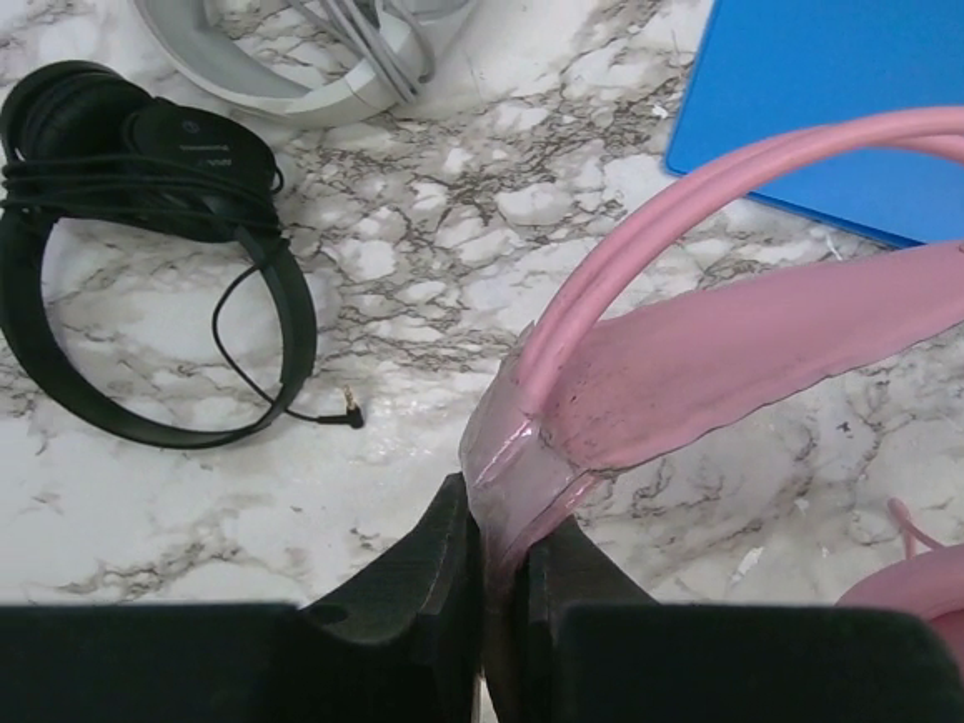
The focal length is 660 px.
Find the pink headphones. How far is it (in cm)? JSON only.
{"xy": [593, 398], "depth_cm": 11.7}
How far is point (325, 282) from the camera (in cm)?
35.1
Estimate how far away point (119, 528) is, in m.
0.351
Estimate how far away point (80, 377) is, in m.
0.346
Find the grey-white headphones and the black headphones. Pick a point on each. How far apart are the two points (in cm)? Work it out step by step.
Grey-white headphones: at (397, 37), depth: about 29.6 cm
Black headphones: at (97, 149), depth: about 29.2 cm
Offset across the image: about 14.5 cm
Depth offset = 29.6 - 29.2 = 0.4 cm
Straight-line distance = sqrt(offset across the image^2 + depth offset^2) = sqrt(14.5^2 + 0.4^2) = 14.5 cm
